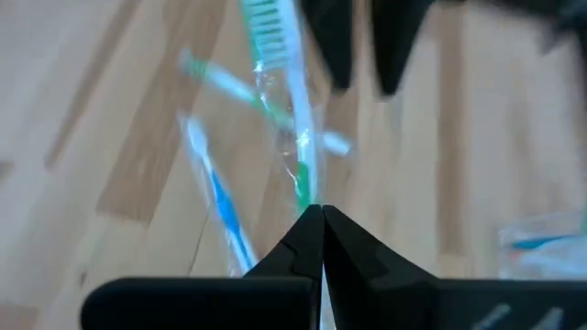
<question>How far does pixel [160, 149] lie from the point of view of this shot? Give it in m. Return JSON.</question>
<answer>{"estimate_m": 0.267}</answer>
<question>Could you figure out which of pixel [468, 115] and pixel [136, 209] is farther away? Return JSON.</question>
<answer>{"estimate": "pixel [468, 115]"}</answer>
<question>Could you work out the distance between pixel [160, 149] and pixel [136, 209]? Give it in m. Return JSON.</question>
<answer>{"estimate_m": 0.056}</answer>
